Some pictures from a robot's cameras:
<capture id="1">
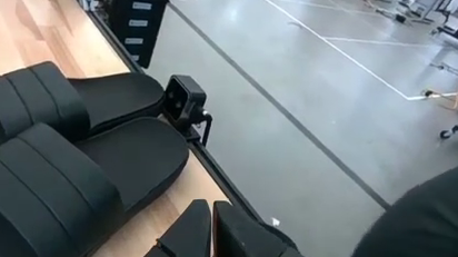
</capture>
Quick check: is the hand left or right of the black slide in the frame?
Right.
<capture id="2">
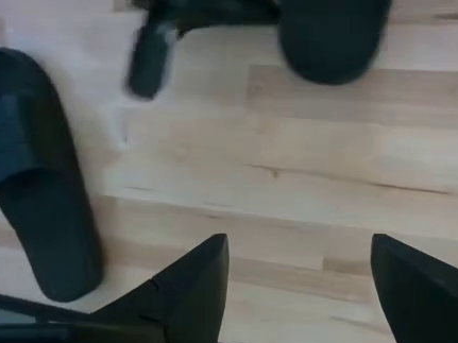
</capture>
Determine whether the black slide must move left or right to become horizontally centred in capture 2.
Right.
